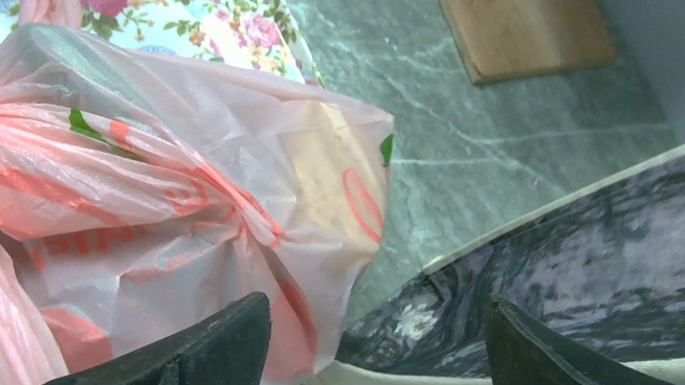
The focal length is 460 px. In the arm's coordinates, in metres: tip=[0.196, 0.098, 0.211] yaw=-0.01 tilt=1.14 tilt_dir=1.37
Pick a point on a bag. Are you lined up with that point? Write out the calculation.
Bag: pixel (170, 178)
Going straight down, the gripper lands at: (313, 324)
Error right in the picture ≈ -0.070 m
Error up in the picture ≈ 0.052 m
Picture right, in the arm's axes = (cos(yaw), sin(yaw)) = (cos(-0.01), sin(-0.01)) = (1.000, -0.010)
Picture up, in the arm's axes = (-sin(yaw), cos(yaw)) = (0.010, 1.000)
Move = error right × picture right + error up × picture up = -0.070 × (1.000, -0.010) + 0.052 × (0.010, 1.000) = (-0.069, 0.053) m
New position = tip + move = (0.196, 0.098) + (-0.069, 0.053) = (0.127, 0.151) m
Length of the move = √((-0.069)² + 0.053²) = 0.087 m
Lined up (within 0.02 m)? 0.087 ≥ 0.02, so no
